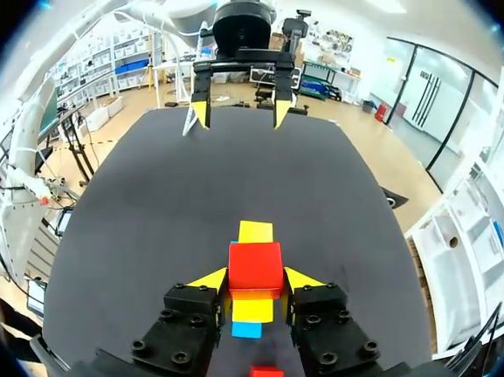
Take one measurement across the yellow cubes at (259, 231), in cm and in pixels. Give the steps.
Physical span ≈ 3.1 cm
Opposite edges: (238, 231), (272, 231)
Span in the image = 272 − 238 = 34 px
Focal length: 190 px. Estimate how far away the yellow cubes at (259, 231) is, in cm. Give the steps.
Depth = focal length × physical span ÷ span in the image = 190 × 3.1 ÷ 34 = 17.3 cm
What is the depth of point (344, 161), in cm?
42.9
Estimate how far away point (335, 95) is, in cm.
361.3
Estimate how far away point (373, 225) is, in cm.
30.8
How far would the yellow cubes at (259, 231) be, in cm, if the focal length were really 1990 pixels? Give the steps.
Depth = focal length × physical span ÷ span in the image = 1990 × 3.1 ÷ 34 = 181.4 cm
